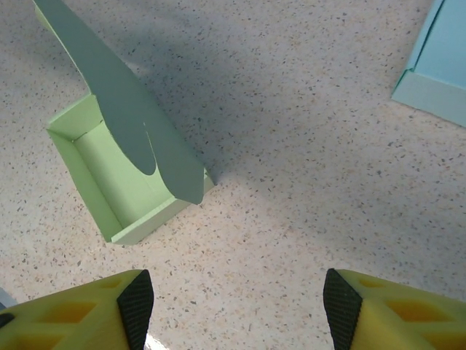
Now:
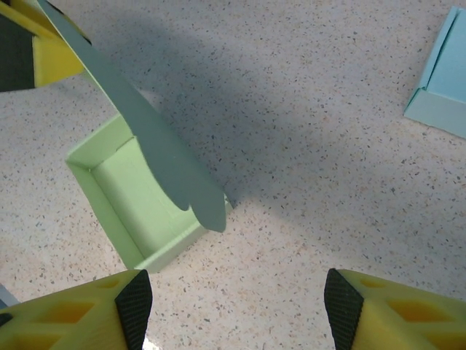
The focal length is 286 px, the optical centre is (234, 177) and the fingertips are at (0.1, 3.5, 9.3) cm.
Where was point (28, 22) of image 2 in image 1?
out of view
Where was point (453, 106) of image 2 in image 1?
[440, 88]
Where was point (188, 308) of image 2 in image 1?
[174, 291]
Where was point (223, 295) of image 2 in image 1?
[210, 278]
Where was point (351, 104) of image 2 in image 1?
[339, 86]
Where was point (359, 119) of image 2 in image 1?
[347, 101]
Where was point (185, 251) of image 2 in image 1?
[171, 234]
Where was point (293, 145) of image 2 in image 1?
[280, 128]
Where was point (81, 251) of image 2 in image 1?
[65, 236]
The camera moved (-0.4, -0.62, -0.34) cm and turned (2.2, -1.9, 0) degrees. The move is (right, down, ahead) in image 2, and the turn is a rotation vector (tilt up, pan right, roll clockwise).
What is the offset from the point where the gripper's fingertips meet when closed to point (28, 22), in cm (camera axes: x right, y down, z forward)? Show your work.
In image 1: out of view, so can't triangulate
Estimated depth ≈ 18.6 cm
Right of the camera ≈ -13.5 cm
Down from the camera ≈ -10.2 cm
From the fingertips = (right, down, depth) - fingertips = (-13.5, -10.2, 18.6) - (0.1, 3.5, 9.3) = (-13.6, -13.7, 9.3) cm
Between the fingers? no
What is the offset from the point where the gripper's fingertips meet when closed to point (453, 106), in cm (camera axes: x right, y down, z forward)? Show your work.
In image 1: (440, 88)
Lens distortion: small
Corrected for the turn = (440, 88) rotated by (-2.2, 1.9, 0) degrees = (452, 98)
Parallax in y = 98 - 106 = -8 px, too small to triangulate
Estimated depth ≈ 24.7 cm
Right of the camera ≈ 19.3 cm
Down from the camera ≈ -6.2 cm
From the fingertips = (right, down, depth) - fingertips = (19.3, -6.2, 24.7) - (0.1, 3.5, 9.3) = (19.2, -9.7, 15.4) cm
Between the fingers? no
